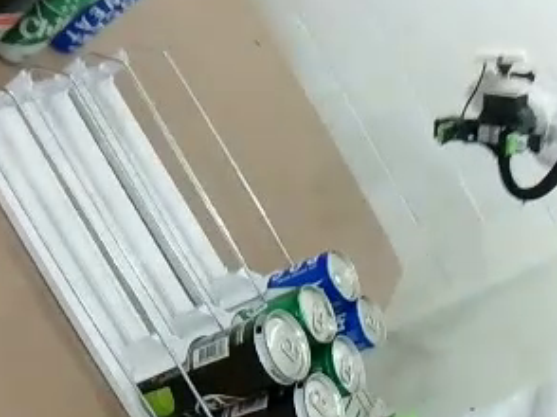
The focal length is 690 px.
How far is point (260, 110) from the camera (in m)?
0.943
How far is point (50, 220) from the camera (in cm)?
55.2
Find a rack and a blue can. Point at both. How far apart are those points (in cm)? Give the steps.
Rack: at (124, 253), depth: about 60.1 cm
Blue can: at (359, 321), depth: about 60.6 cm
Offset across the image: about 21.9 cm
Depth offset = 60.6 - 60.1 = 0.5 cm
Distance = sqrt(offset across the image^2 + depth offset^2) = sqrt(21.9^2 + 0.5^2) = 21.9 cm
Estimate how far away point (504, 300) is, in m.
2.041
